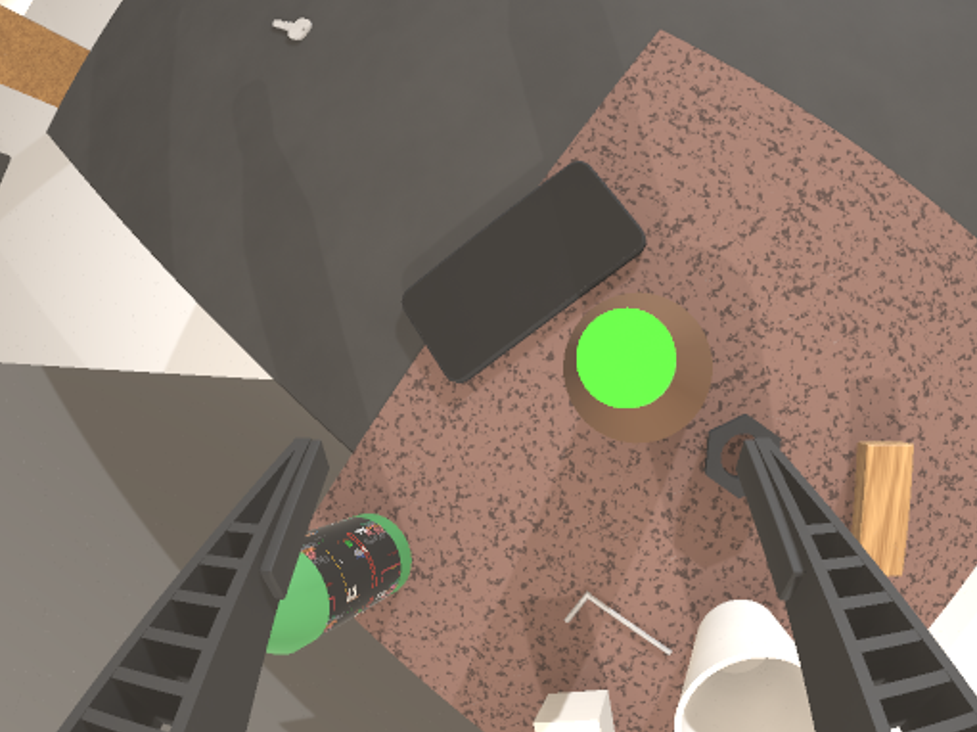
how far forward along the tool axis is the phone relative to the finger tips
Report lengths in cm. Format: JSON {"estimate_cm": 22.7}
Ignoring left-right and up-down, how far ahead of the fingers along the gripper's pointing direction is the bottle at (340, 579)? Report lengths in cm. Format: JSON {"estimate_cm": 8.3}
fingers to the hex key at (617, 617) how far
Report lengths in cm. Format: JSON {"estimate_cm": 24.6}
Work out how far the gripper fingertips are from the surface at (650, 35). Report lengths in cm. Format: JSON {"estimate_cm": 33.3}
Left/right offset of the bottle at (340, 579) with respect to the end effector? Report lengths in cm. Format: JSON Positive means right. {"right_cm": -9.6}
